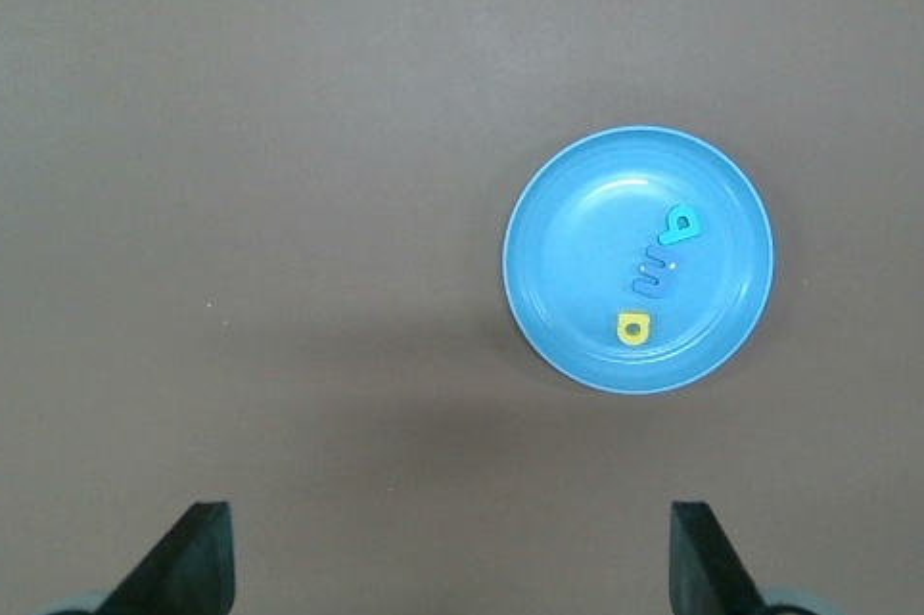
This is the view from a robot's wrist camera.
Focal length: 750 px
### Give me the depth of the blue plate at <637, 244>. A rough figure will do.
56 centimetres

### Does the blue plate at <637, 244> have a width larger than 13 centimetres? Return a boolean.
True

